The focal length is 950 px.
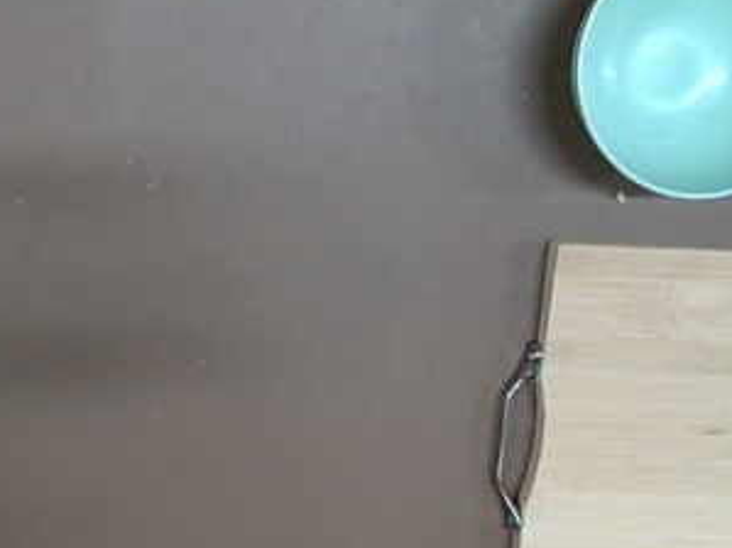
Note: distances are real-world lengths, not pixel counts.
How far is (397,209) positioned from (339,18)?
0.11 meters

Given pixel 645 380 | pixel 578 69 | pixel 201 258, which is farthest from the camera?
pixel 645 380

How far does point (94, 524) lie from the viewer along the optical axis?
55.3cm

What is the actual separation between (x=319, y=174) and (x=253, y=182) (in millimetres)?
37

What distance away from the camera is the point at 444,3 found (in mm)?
520

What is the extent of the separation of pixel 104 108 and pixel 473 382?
0.865 feet

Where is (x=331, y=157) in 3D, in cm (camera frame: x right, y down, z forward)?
(-2.0, -6.4, 52.9)

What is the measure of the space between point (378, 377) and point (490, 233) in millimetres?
105

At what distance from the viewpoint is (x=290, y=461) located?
56.1cm

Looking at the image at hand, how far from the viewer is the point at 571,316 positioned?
21.84 inches

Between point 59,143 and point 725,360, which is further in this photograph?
point 725,360

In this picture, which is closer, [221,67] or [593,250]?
[221,67]

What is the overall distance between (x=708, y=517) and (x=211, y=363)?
312 mm

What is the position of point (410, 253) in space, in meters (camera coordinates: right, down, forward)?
(0.024, -0.012, 0.546)

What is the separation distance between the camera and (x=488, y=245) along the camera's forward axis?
551 millimetres

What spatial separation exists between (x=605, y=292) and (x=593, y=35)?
14.3cm

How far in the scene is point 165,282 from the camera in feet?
1.74

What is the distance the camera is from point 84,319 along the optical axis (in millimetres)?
527

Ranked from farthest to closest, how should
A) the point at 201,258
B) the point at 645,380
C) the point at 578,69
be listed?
the point at 645,380, the point at 201,258, the point at 578,69

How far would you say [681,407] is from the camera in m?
0.57

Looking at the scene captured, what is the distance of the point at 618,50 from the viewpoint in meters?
0.52

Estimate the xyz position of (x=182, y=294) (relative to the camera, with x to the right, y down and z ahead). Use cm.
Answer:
(-10.5, 1.2, 53.3)

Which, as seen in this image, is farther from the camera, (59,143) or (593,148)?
(593,148)
